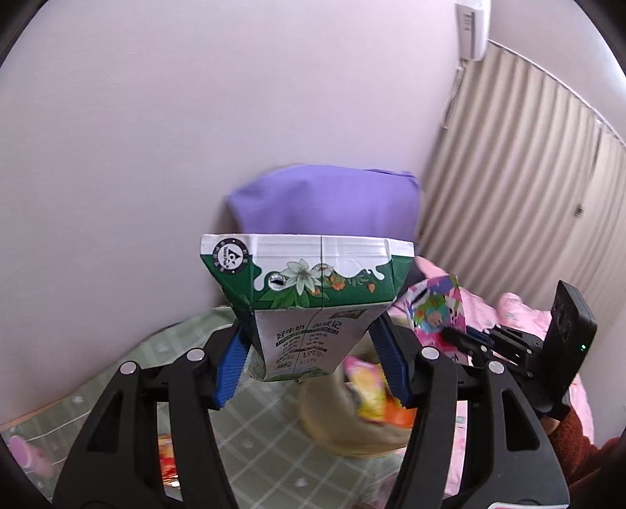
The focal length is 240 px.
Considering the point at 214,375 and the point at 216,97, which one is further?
the point at 216,97

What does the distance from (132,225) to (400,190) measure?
0.802 metres

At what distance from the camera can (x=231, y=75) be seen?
20.9cm

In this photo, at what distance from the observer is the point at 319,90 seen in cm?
33.8

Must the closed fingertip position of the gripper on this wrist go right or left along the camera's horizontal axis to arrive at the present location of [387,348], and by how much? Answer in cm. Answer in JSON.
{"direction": "right", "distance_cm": 3.1}

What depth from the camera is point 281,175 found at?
34.0 cm

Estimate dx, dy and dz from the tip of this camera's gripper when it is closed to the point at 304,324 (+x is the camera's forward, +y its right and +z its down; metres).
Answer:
(-0.044, -0.002, -0.008)

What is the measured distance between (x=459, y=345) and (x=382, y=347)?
0.153 metres

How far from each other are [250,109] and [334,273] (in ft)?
0.899

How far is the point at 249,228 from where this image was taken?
0.320 m

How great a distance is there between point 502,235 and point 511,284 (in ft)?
1.455

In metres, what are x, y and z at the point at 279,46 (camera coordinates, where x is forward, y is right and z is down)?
(0.228, -0.041, -0.266)

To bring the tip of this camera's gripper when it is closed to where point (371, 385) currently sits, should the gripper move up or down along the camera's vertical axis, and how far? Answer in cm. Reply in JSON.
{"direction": "down", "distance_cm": 14.5}

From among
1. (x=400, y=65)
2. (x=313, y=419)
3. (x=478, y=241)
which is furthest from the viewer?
(x=478, y=241)

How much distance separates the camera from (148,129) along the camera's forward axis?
0.566 ft

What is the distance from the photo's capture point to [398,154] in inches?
34.50

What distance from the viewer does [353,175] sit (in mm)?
521

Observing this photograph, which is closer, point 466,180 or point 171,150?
point 171,150

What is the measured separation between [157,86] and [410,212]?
2.964 feet

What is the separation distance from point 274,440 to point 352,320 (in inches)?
12.61

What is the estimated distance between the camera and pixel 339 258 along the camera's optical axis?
80 millimetres

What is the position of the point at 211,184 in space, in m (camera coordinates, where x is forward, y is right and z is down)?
(0.278, -0.126, -0.085)

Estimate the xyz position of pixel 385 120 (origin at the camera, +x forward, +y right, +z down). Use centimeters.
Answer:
(61.8, 22.3, -39.1)

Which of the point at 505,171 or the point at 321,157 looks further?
the point at 505,171

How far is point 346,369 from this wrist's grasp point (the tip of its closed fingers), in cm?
22.4

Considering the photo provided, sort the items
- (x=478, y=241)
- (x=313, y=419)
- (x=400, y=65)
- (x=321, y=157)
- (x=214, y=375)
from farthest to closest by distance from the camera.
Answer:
(x=478, y=241) → (x=400, y=65) → (x=321, y=157) → (x=313, y=419) → (x=214, y=375)

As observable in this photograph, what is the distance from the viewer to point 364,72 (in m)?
0.407
